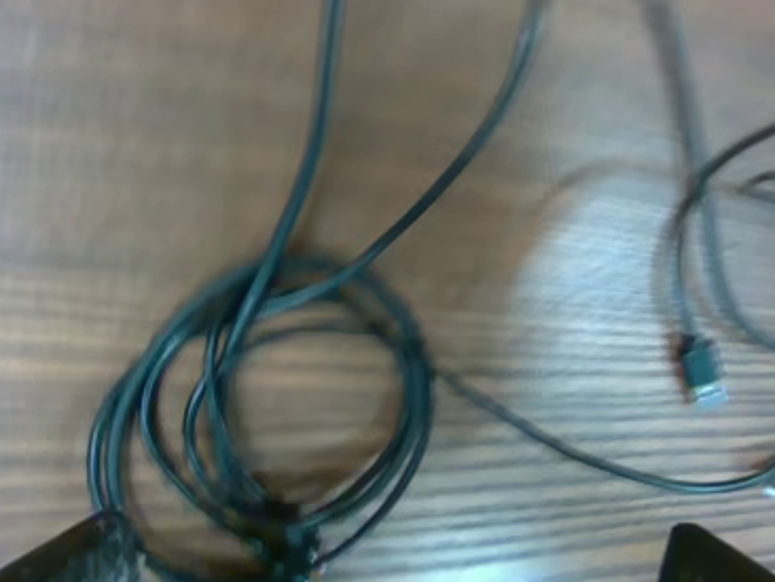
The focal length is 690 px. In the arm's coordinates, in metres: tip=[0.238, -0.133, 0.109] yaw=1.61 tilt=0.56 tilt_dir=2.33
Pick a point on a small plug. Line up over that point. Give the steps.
Small plug: at (695, 354)
Spot straight below the gripper: (229, 386)
Gap right in the image: about 0.193 m
Gap up in the image: about -0.003 m
Image right, in the arm's axes = (cos(yaw), sin(yaw)) = (cos(1.61), sin(1.61)) = (-0.039, 0.999)
Image up, in the arm's axes = (-sin(yaw), cos(yaw)) = (-0.999, -0.039)
Move = gap right * image right + gap up * image up = 0.193 * (-0.039, 0.999) + (-0.003) * (-0.999, -0.039) = (-0.005, 0.193) m
Goal = tip + move = (0.238, -0.133) + (-0.005, 0.193) = (0.233, 0.060) m
Length of the move = sqrt((-0.005)^2 + 0.193^2) = 0.193 m
Lined up already (within 0.02 m)? 0.193 >= 0.02, so no
